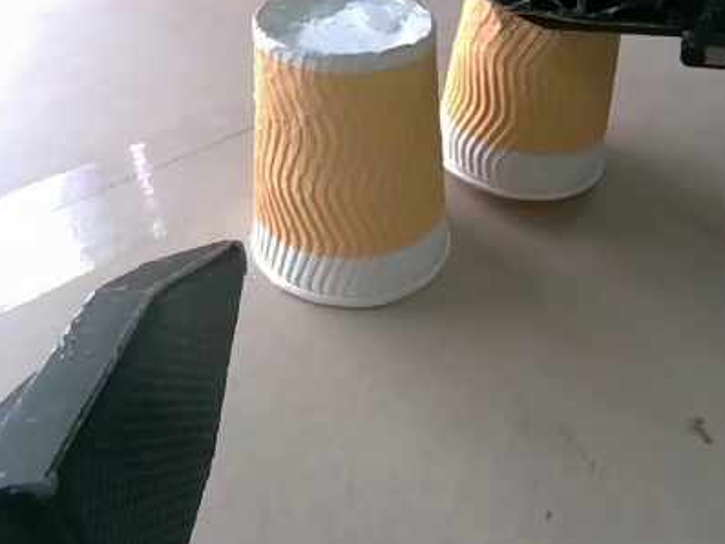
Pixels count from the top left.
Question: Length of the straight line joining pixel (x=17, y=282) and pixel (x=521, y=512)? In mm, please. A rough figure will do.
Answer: Around 195mm.

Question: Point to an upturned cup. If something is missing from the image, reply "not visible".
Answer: (x=349, y=145)

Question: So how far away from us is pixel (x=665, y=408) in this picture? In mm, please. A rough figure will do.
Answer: About 223mm.

